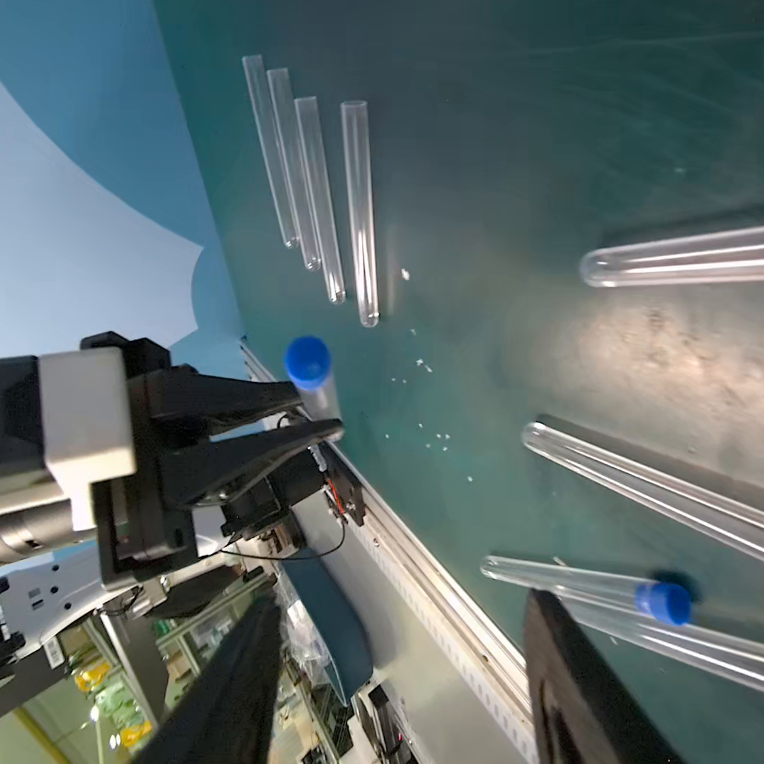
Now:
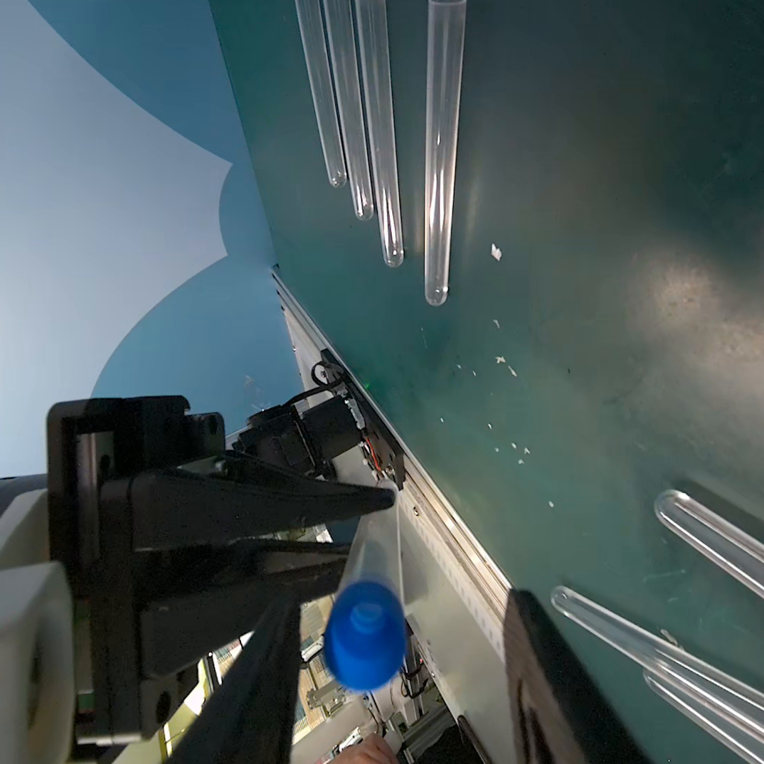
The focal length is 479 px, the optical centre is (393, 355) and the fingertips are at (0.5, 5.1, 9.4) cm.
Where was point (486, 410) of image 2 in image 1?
[416, 411]
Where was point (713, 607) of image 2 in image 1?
[574, 515]
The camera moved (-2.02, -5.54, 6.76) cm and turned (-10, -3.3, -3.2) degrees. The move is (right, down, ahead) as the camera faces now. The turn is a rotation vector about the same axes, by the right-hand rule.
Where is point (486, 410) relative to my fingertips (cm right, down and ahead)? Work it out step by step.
Same point in image 1: (416, 411)
Lens distortion: small
Corrected for the turn = (416, 411) rotated by (10, 3.3, 3.2) degrees = (443, 329)
Disparity in y = 329 − 410 = -81 px
Pixels from centre = 329 − 355 = -26 px
Depth = (focal length × move down − pixels from centre × move ahead) ÷ disparity = (479 × (-5.54) − (-26) × 6.76) ÷ (-81) = (-2653.66 − (-175.76)) ÷ (-81) = -2477.9 ÷ (-81) = 30.6 cm
Right of the camera ≈ 5.9 cm
Down from the camera ≈ 3.3 cm
From the fingertips = (right, down, depth) − fingertips = (5.9, 3.3, 30.6) − (0.5, 5.1, 9.4) = (5.4, -1.8, 21.2) cm
Would the fingertips close on that exact spot? no
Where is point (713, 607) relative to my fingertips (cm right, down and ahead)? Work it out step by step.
Same point in image 1: (574, 515)
Lens distortion: small
Corrected for the turn = (574, 515) rotated by (10, 3.3, 3.2) degrees = (591, 439)
Disparity in y = 439 − 607 = -168 px
Pixels from centre = 439 − 355 = 84 px
Depth = (focal length × move down − pixels from centre × move ahead) ÷ disparity = (479 × (-5.54) − 84 × 6.76) ÷ (-168) = (-2653.66 − 567.84) ÷ (-168) = -3221.5 ÷ (-168) = 19.2 cm
Right of the camera ≈ 12.8 cm
Down from the camera ≈ 9.5 cm
From the fingertips = (right, down, depth) − fingertips = (12.8, 9.5, 19.2) − (0.5, 5.1, 9.4) = (12.3, 4.4, 9.8) cm
Would the fingertips close on that exact spot? no
